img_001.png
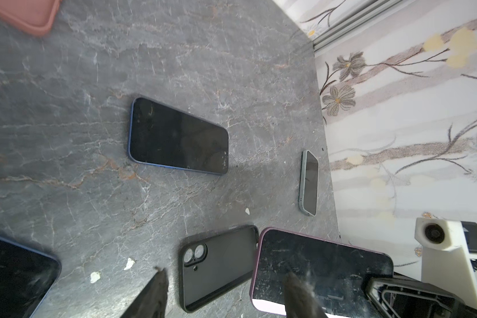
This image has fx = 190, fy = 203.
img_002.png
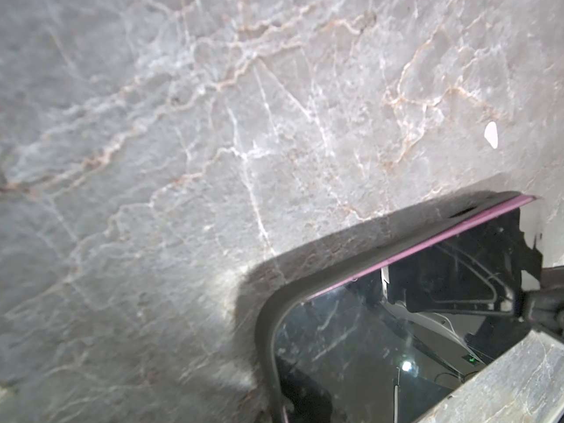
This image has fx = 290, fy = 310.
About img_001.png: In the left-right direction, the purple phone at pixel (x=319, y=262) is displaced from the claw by 0.094 metres right.
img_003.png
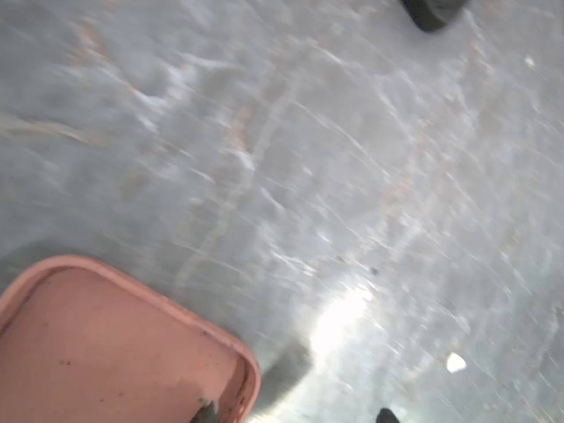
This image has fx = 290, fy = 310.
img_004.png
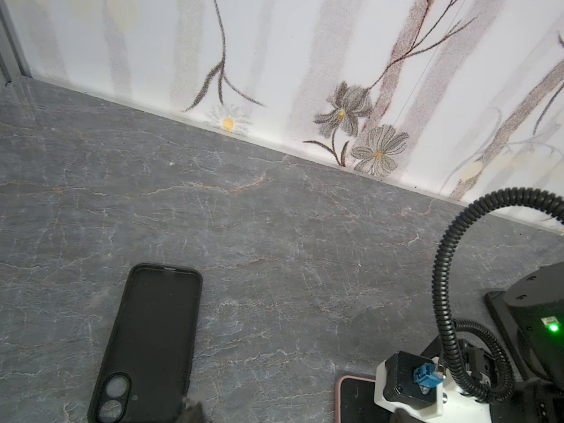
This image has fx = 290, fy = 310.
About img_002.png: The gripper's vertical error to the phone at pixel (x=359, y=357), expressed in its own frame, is 0.016 metres up.
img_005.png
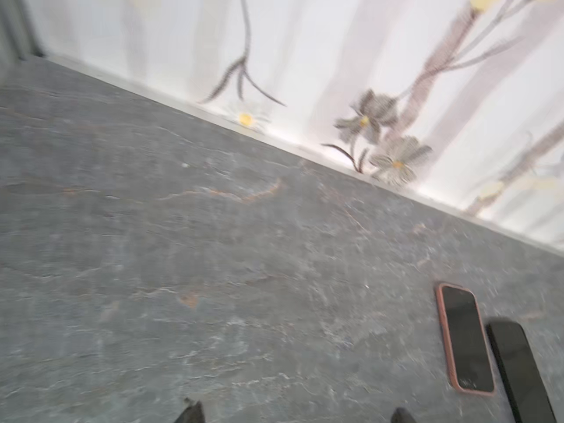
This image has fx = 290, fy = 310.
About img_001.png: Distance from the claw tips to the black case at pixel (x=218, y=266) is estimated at 0.193 metres.
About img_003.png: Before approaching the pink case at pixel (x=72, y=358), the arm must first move 0.064 metres left and 0.024 metres up.
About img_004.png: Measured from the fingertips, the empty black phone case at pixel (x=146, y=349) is 0.237 metres away.
